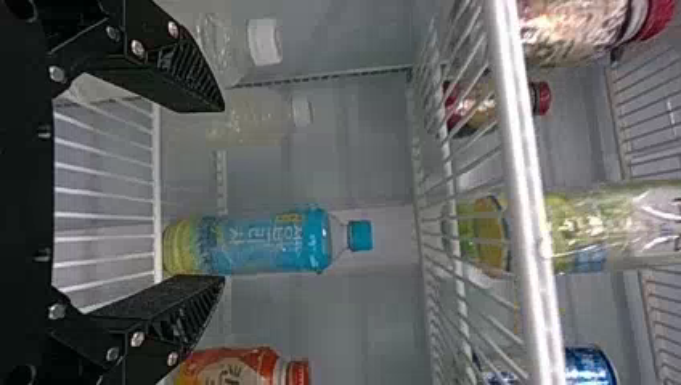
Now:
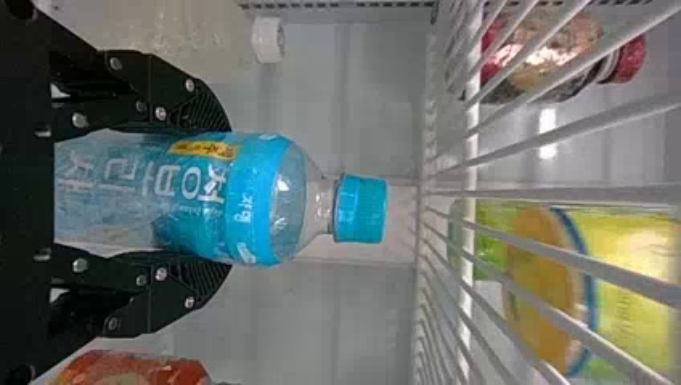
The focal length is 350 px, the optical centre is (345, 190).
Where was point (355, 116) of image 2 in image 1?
[359, 155]
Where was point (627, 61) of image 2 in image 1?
[540, 101]
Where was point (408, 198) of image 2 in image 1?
[408, 213]
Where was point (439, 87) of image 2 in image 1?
[420, 129]
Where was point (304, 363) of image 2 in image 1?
[342, 357]
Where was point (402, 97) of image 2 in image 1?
[392, 137]
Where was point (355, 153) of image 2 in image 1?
[362, 183]
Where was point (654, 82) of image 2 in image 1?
[574, 107]
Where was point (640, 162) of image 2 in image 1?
[575, 165]
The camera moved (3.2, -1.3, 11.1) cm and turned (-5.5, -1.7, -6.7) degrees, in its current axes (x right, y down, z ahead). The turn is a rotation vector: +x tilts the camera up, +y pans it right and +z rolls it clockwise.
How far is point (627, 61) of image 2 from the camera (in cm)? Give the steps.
In image 1: (540, 101)
Lens distortion: small
With the camera's turn undone = (540, 101) rotated by (5.5, 1.7, 6.7) degrees = (571, 88)
Shift in x = 571 - 627 = -56 px
Pixels from centre = 571 - 345 = 226 px
Depth = (focal length * move right - pixels from centre * move ahead) / shift = (350 * 3.2 - 226 * 11.1) / (-56) = (1120 - 2508.6) / (-56) = -1388.6 / (-56) = 24.8 cm
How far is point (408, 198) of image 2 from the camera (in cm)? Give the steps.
In image 1: (408, 213)
Lens distortion: small
With the camera's turn undone = (408, 213) rotated by (5.5, 1.7, 6.7) degrees = (417, 187)
Shift in y = 187 - 198 = -11 px
Pixels from centre = 187 - 190 = -3 px
Depth = (focal length * move down - pixels from centre * move ahead) / shift = (350 * (-1.3) - (-3) * 11.1) / (-11) = (-455 - (-33.3)) / (-11) = -421.7 / (-11) = 38.3 cm
